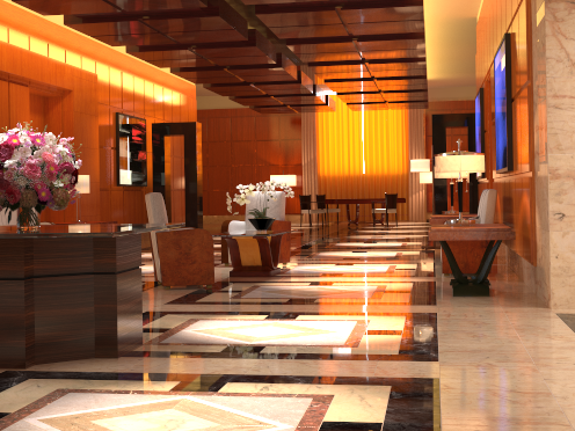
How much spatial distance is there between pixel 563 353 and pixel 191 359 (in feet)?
6.88

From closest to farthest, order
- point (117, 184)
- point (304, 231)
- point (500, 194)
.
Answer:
point (500, 194) < point (117, 184) < point (304, 231)

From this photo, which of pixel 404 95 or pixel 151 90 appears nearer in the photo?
pixel 151 90

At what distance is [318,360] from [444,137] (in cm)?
1581

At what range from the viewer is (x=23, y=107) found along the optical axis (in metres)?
15.4

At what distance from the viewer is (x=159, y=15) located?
44.5 feet

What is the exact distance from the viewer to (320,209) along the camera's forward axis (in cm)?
2936

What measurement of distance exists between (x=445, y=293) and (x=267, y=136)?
24193mm

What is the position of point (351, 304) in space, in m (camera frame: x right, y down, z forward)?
(0.53, 0.74, 8.63)

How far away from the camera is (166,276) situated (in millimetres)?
10029

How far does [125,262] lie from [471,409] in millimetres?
2422

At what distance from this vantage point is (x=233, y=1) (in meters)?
17.1

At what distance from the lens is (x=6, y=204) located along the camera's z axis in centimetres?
607

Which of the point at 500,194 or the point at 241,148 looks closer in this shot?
the point at 500,194

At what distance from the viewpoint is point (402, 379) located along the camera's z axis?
5164mm

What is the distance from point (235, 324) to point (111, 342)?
1.60 metres

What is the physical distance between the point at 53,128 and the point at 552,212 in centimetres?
1096

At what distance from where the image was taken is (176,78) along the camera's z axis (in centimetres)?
2497

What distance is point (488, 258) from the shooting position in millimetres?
9169

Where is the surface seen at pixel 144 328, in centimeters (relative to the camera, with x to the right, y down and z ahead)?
(-101, 79, 720)

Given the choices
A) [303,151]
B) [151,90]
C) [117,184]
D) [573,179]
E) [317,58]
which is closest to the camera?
[573,179]

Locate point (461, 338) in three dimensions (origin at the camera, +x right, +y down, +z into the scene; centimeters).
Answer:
(109, 77, 655)

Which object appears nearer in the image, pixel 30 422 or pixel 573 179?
pixel 30 422
